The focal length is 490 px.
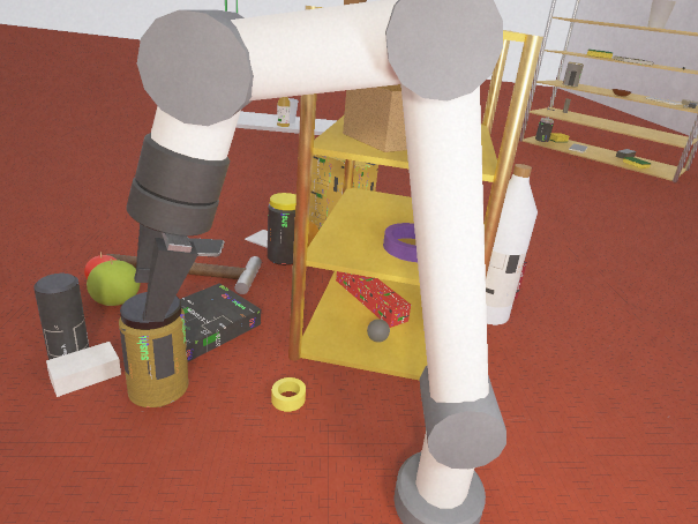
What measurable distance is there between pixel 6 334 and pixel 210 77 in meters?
0.685

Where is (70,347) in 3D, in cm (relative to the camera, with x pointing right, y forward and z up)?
(-40.3, 75.0, -12.4)

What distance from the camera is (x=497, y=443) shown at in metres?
0.492

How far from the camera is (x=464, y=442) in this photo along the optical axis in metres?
0.493

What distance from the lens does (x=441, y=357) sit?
1.532 ft

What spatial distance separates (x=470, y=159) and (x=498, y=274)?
0.565m

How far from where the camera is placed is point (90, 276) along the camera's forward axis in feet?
2.865

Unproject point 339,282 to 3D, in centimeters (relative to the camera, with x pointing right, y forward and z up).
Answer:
(-1.7, 101.8, -4.1)

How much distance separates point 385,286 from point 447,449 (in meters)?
0.474

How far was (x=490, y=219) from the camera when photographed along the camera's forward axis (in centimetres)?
63.8

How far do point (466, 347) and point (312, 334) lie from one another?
448mm

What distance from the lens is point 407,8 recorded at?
0.310 m

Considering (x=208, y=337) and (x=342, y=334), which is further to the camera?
(x=342, y=334)

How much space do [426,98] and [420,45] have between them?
0.137 ft

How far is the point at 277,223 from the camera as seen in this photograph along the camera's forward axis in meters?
1.038

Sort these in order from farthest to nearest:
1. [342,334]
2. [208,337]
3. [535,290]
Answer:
[535,290]
[342,334]
[208,337]

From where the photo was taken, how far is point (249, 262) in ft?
3.400

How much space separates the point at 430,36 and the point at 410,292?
73.4cm

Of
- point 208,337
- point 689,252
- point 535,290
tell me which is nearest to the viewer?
point 208,337

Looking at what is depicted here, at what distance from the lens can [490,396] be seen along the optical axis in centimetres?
50.4

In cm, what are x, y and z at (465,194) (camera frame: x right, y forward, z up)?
(9.5, 38.5, 5.4)

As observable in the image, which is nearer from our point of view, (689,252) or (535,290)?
(535,290)
